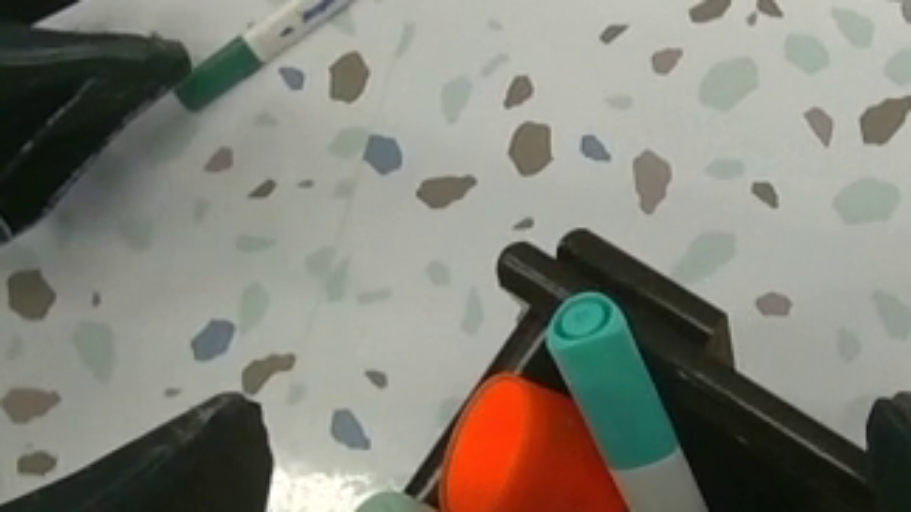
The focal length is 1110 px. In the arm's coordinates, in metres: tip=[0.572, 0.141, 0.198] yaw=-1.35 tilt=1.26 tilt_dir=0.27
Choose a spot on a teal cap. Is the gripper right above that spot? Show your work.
Teal cap: pixel (591, 341)
Going straight down, the gripper lands at: (602, 477)
Error right in the picture ~ 0.002 m
Error up in the picture ~ 0.015 m
Picture right, in the arm's axes = (cos(yaw), sin(yaw)) = (cos(-1.35), sin(-1.35)) = (0.219, -0.976)
Picture up, in the arm's axes = (-sin(yaw), cos(yaw)) = (0.976, 0.219)
Move = error right * picture right + error up * picture up = 0.002 * (0.219, -0.976) + 0.015 * (0.976, 0.219) = (0.015, 0.001) m
Target = tip + move = (0.572, 0.141) + (0.015, 0.001) = (0.587, 0.142) m
Distance to move = sqrt(0.015**2 + 0.001**2) = 0.015 m
Lined up (within 0.02 m)? 0.015 < 0.02, so yes
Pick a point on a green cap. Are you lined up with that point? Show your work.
Green cap: pixel (229, 66)
Going straight down, the gripper lands at: (602, 477)
Error right in the picture ~ -0.145 m
Error up in the picture ~ 0.173 m
Picture right, in the arm's axes = (cos(yaw), sin(yaw)) = (cos(-1.35), sin(-1.35)) = (0.219, -0.976)
Picture up, in the arm's axes = (-sin(yaw), cos(yaw)) = (0.976, 0.219)
Move = error right * picture right + error up * picture up = -0.145 * (0.219, -0.976) + 0.173 * (0.976, 0.219) = (0.137, 0.179) m
Target = tip + move = (0.572, 0.141) + (0.137, 0.179) = (0.709, 0.320) m
Distance to move = sqrt(0.137**2 + 0.179**2) = 0.225 m
Lined up (within 0.02 m)? 0.225 >= 0.02, so no
